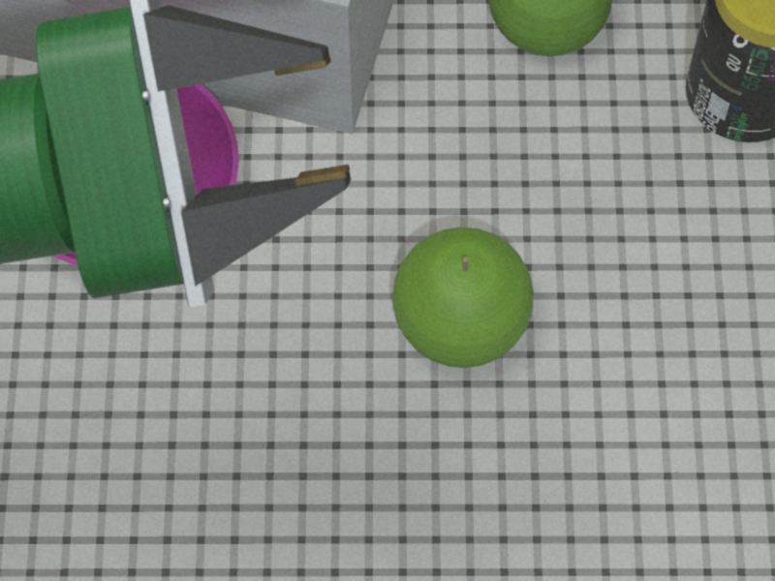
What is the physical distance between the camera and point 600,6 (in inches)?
39.96

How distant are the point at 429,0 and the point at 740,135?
182mm

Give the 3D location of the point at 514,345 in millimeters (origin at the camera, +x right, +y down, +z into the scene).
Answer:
(61, 26, 953)

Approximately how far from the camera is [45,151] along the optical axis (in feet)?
2.003

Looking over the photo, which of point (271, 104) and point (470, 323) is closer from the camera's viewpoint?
point (470, 323)

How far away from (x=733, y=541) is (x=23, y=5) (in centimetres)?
43.9

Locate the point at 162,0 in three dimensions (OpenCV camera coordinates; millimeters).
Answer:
(-109, -140, 963)

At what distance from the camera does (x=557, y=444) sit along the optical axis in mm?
960

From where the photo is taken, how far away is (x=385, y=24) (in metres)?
1.056

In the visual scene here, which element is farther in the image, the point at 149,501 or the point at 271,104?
the point at 271,104

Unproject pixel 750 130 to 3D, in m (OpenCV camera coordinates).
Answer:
(0.184, -0.081, 1.012)

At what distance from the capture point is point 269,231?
0.621m

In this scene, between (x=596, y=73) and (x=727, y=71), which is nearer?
(x=727, y=71)

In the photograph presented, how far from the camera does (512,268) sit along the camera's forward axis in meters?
0.939

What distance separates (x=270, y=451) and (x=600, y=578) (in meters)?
0.168

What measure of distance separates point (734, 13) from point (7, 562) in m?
0.429

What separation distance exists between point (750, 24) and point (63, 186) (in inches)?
16.85

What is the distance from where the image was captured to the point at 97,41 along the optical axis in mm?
613

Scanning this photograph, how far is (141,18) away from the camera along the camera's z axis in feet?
2.024

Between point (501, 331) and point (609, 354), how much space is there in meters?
0.073

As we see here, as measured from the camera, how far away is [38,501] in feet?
3.113
